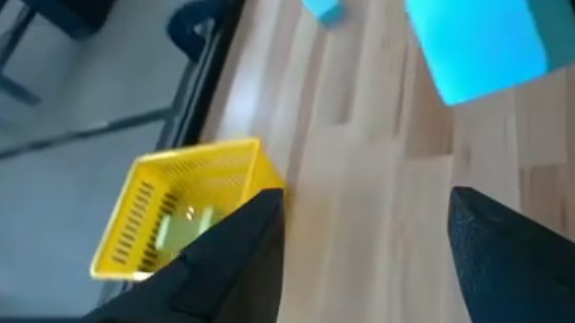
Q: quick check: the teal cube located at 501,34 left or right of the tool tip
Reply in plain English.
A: Aligning the TCP with the teal cube located at 501,34 requires a shift to the right.
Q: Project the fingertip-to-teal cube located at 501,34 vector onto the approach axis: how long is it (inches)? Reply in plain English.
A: Moving straight along its axis, the tool tip reaches the level of the teal cube located at 501,34 after 0.4 inches.
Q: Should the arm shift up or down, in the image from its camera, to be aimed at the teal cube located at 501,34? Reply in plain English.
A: The gripper, to aim squarely at the teal cube located at 501,34, must move in the image up.
